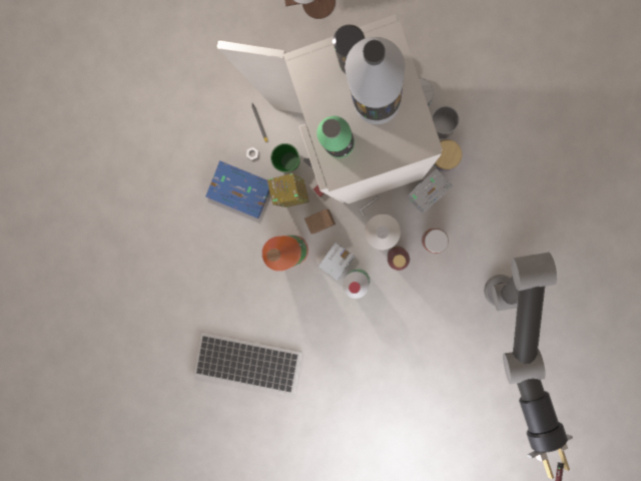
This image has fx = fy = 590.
Q1. What is the distance between the camera and the mug at x=445, y=121?
[a] 3.9 meters
[b] 2.5 meters
[c] 1.6 meters
A1. [c]

Q2. How far does the camera sit from the bottle at x=398, y=258?
[a] 0.7 meters
[b] 1.4 meters
A2. [b]

Q3. Which is nearer to the camera, would you say: the box at x=287, y=190 or the surface at x=27, y=402?
[a] the box at x=287, y=190
[b] the surface at x=27, y=402
A3. [a]

Q4. What is the direct line distance between the box at x=287, y=190 and the mug at x=445, y=121?
[a] 0.5 meters
[b] 0.8 meters
A4. [a]

Q5. depth from camera for the surface at x=344, y=21
[a] 0.8 meters
[b] 0.4 meters
[c] 0.2 meters
[d] 1.7 meters
A5. [d]

Q6. What's the depth of the surface at x=277, y=389 in this frame?
[a] 2.5 meters
[b] 3.6 meters
[c] 1.7 meters
A6. [c]

